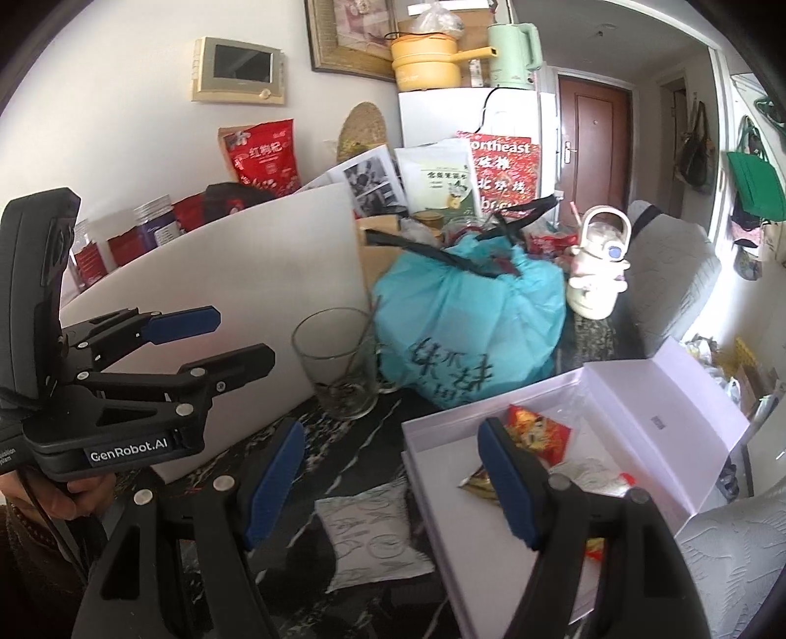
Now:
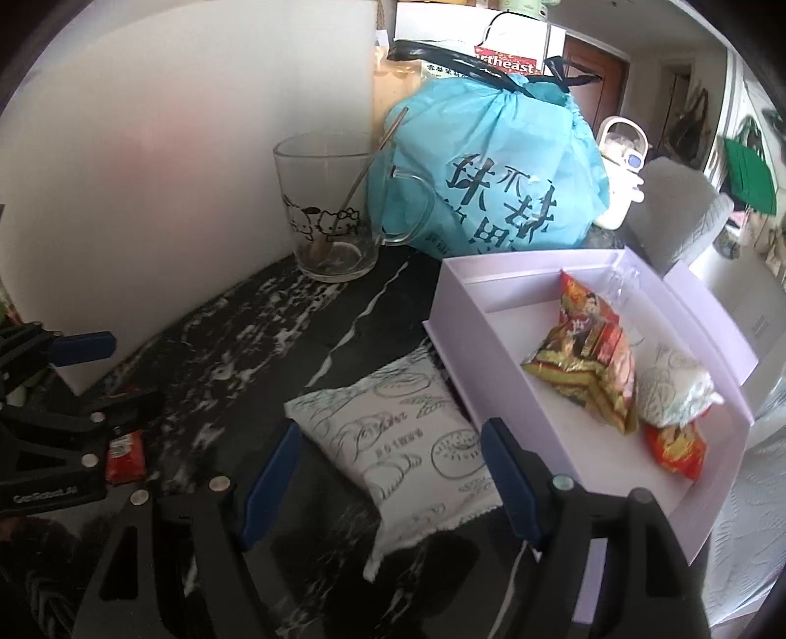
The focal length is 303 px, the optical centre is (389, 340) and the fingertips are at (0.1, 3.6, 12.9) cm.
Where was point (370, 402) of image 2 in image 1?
[352, 510]
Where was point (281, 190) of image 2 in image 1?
[302, 365]
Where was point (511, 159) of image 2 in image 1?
[453, 339]
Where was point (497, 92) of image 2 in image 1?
[445, 272]
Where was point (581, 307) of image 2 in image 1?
[527, 432]
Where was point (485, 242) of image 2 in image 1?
[442, 397]
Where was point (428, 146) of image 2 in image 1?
[395, 332]
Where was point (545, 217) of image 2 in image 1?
[484, 376]
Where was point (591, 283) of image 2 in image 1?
[544, 405]
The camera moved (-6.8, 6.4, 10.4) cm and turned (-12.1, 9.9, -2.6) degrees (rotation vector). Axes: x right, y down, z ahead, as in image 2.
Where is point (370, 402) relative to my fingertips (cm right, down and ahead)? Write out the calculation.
Match in image 1: (352, 510)
Lens distortion: too large to triangulate
Depth ≈ 13.8 cm
Right of the camera = (x - centre x) × depth / focal length = (370 - 389) × 13.8 / 303 = -0.9 cm
Down from the camera = (y - centre y) × depth / focal length = (402 - 340) × 13.8 / 303 = 2.8 cm
Offset = (right, down, depth) - fingertips = (-0.9, 2.8, 13.8) - (0.1, 3.6, 12.9) = (-1.0, -0.8, 0.9) cm
Would closing now pinch that exact spot? maybe
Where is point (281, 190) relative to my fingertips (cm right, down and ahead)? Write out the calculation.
Match in image 1: (302, 365)
Lens distortion: too large to triangulate
Depth ≈ 18.6 cm
Right of the camera ≈ -7.7 cm
Down from the camera ≈ -10.6 cm
Offset = (right, down, depth) - fingertips = (-7.7, -10.6, 18.6) - (0.1, 3.6, 12.9) = (-7.8, -14.2, 5.7) cm
Would closing now pinch that exact spot? no
